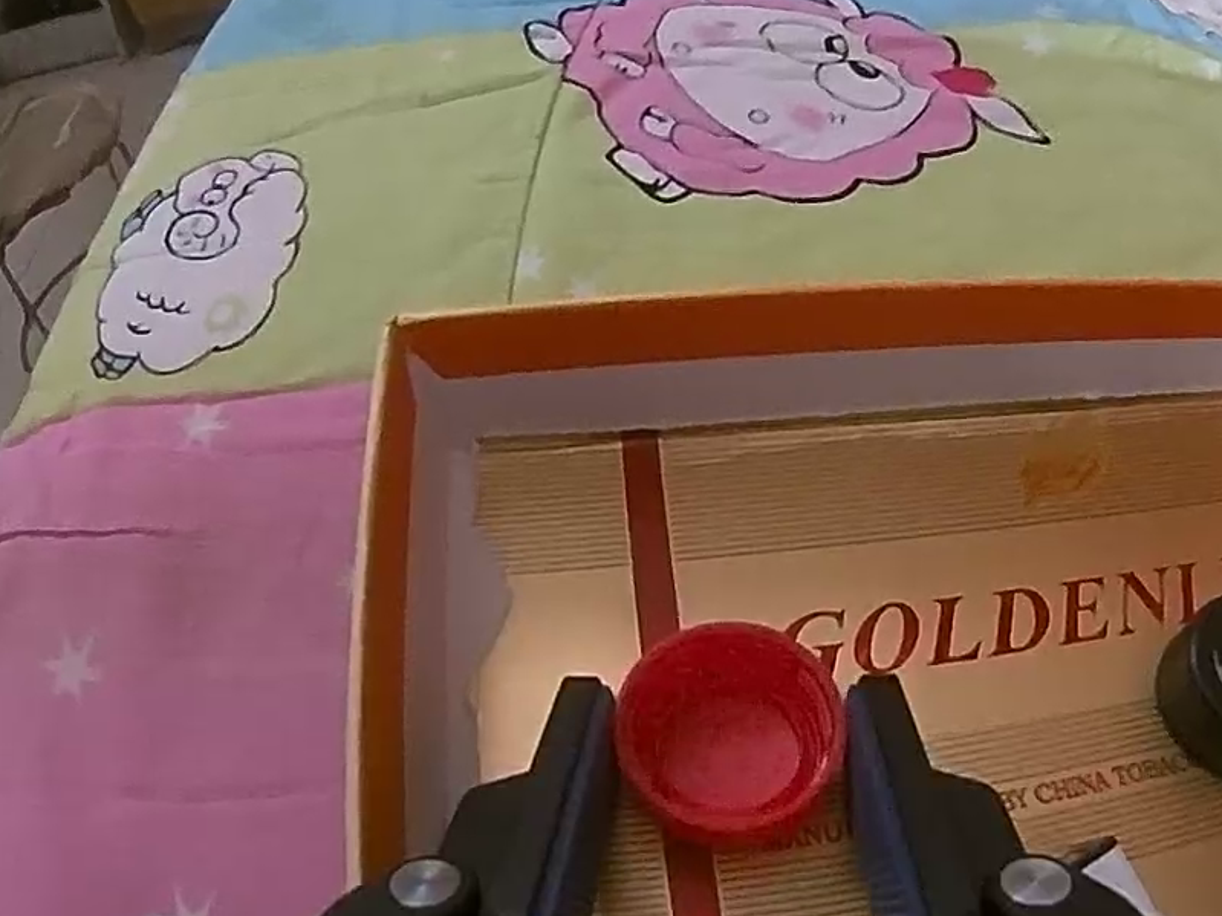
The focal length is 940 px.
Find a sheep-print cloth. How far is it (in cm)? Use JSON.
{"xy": [747, 127], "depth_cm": 21.8}
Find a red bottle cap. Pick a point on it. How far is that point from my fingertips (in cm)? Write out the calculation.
Where the fingertips would meet: at (735, 707), depth ≈ 13.1 cm
Red bottle cap: at (730, 747), depth ≈ 12.3 cm
Ahead = object depth - fingertip depth = 12.3 - 13.1 = -0.8 cm
Right of the fingertips ≈ -0.1 cm
Down from the fingertips ≈ 0.4 cm
Total distance = √(ahead² + right² + down²) = √((-0.8)² + (-0.1)² + 0.4²) = 0.9 cm
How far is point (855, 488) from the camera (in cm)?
15.7
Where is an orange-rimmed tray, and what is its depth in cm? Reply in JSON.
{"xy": [991, 320], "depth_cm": 14.9}
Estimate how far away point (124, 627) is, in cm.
13.3
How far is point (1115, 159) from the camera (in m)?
0.224
